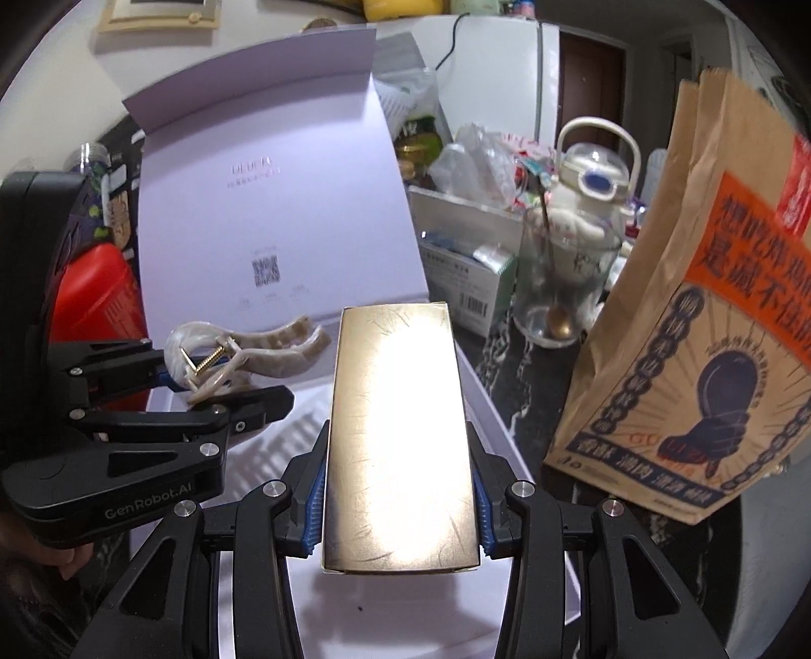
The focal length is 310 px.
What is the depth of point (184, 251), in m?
0.19
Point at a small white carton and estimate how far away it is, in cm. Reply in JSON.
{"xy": [477, 289], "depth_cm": 25.3}
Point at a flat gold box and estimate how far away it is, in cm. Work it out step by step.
Position in the image: (401, 446)
Edges: (328, 440), (467, 437)
Span in pixels = √((467 − 328)² + (440 − 437)²) = 139 px
Real span ≈ 4.3 cm
Depth = focal length × real span ÷ span in pixels = 310 × 4.3 ÷ 139 = 9.6 cm
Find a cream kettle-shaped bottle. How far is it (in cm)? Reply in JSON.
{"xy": [593, 188], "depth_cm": 23.0}
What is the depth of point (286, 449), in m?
0.20
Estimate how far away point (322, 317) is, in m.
0.21
